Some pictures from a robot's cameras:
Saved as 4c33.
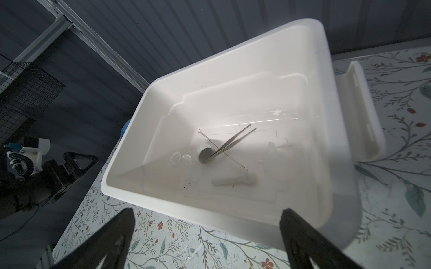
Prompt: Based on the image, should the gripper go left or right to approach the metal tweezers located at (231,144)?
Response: right

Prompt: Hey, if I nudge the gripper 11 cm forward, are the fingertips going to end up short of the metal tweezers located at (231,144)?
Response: yes

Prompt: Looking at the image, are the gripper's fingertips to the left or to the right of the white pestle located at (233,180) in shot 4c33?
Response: left

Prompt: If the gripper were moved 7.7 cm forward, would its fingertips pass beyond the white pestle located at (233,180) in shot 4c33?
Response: no

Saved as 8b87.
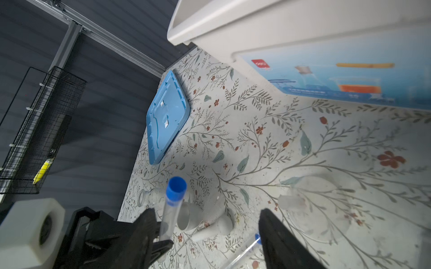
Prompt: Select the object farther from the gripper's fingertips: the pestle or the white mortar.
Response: the white mortar

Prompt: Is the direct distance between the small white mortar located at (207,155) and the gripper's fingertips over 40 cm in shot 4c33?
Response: no

